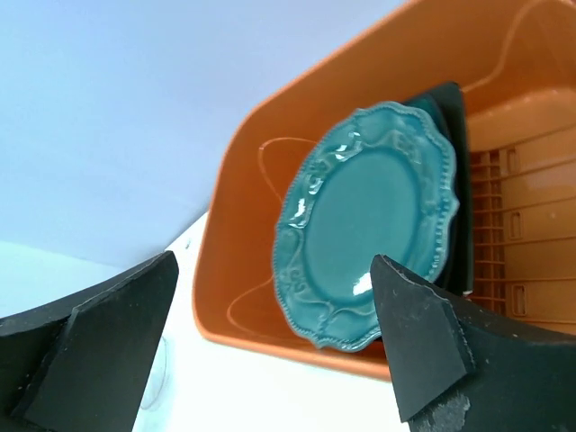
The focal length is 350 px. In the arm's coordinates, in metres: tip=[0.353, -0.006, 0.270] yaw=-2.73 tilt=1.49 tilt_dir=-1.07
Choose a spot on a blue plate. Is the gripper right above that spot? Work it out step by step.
Blue plate: at (371, 193)
Where the gripper would land: (504, 345)
Error right in the picture ≈ -0.026 m
Error up in the picture ≈ 0.110 m
Picture right, in the arm's axes = (cos(yaw), sin(yaw)) = (cos(-2.73), sin(-2.73)) = (-0.916, -0.400)
Picture up, in the arm's axes = (-sin(yaw), cos(yaw)) = (0.400, -0.916)
Move = error right × picture right + error up × picture up = -0.026 × (-0.916, -0.400) + 0.110 × (0.400, -0.916) = (0.068, -0.090) m
Goal = tip + move = (0.353, -0.006) + (0.068, -0.090) = (0.421, -0.096) m
Distance to move = √(0.068² + (-0.090)²) = 0.113 m
Lined up (within 0.02 m)? 0.113 ≥ 0.02, so no
